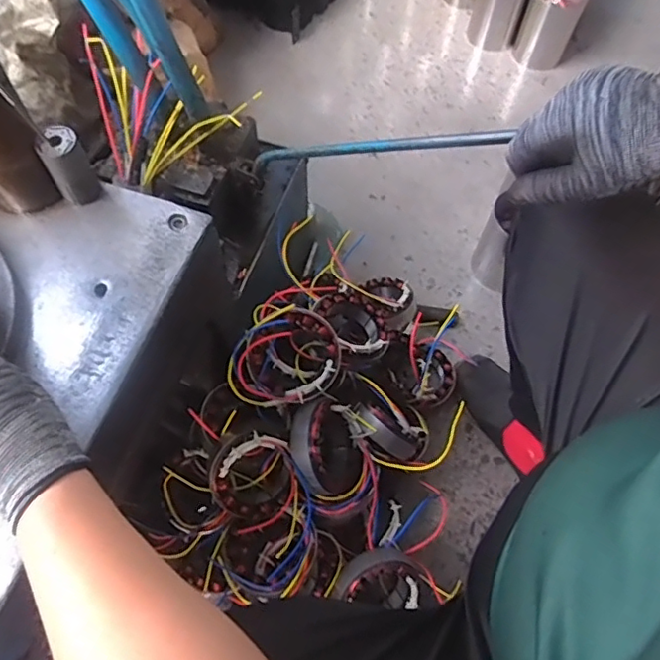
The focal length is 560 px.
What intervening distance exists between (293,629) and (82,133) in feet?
2.09

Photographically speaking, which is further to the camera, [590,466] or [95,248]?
[95,248]

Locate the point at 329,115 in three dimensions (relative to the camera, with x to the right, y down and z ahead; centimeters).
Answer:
(-0.1, -47.1, 123.2)

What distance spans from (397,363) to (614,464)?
0.54 m

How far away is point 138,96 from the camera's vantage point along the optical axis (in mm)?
666

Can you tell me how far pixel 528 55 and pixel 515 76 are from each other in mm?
56

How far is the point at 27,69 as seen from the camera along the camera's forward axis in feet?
2.21

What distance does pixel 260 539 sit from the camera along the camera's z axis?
2.431 ft

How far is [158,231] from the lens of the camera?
0.56m

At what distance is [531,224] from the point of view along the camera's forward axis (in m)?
0.54

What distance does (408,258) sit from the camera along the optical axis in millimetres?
1081

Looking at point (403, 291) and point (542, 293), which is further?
point (403, 291)

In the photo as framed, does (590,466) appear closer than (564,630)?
No

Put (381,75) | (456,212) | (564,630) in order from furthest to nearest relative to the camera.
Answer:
(381,75) > (456,212) > (564,630)

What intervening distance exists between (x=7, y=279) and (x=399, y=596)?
0.61 m

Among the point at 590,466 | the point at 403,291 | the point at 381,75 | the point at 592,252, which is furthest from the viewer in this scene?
the point at 381,75

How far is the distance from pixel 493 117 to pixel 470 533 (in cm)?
90.7

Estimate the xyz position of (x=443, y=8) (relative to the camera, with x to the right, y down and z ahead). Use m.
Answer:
(0.293, -0.829, 1.449)

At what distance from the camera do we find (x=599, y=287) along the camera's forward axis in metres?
0.51

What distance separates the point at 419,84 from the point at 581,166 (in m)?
1.01

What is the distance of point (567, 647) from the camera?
34.2 centimetres

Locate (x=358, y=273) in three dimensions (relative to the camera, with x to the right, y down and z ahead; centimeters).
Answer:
(5.4, -10.8, 106.8)

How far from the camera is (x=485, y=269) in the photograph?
1.07 m
